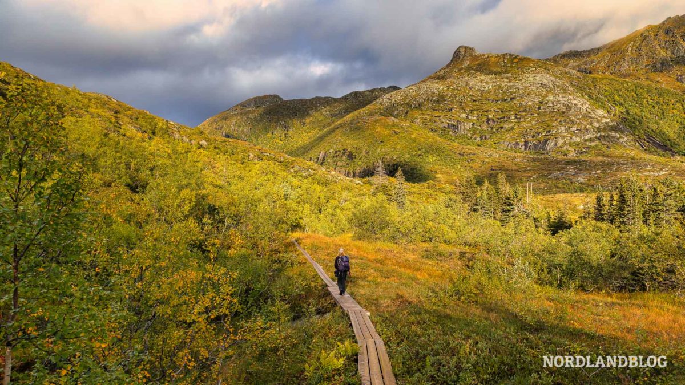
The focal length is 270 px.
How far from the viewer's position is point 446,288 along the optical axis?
15.5 metres

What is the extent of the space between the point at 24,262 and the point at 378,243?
35.8 m

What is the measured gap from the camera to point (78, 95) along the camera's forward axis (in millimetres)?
77250

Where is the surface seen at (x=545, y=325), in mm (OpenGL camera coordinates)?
(7499, -4936, -10078)

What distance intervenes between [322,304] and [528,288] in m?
11.5

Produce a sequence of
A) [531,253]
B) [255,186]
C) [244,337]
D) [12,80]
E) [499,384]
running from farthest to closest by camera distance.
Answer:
1. [255,186]
2. [531,253]
3. [244,337]
4. [499,384]
5. [12,80]

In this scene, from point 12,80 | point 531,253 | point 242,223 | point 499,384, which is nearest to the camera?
point 12,80

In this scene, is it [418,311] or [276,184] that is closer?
[418,311]

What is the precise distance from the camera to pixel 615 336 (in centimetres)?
898

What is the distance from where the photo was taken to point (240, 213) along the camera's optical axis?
3447 cm

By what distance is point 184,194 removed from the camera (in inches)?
1287

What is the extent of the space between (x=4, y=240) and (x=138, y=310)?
31.0 ft

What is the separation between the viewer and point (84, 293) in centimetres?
662

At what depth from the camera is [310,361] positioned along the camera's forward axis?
9.30 metres

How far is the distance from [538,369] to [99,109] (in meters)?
99.0

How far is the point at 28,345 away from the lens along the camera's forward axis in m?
5.53

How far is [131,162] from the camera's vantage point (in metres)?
43.2

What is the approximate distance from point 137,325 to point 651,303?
22.7 meters

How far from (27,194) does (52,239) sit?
3.51ft

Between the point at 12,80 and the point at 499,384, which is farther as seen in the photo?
the point at 499,384

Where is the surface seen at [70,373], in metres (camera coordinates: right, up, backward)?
(-6.72, -4.47, -6.74)

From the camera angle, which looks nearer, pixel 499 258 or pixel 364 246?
pixel 499 258

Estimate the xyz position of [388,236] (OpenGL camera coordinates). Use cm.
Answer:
(713, -691, -4231)
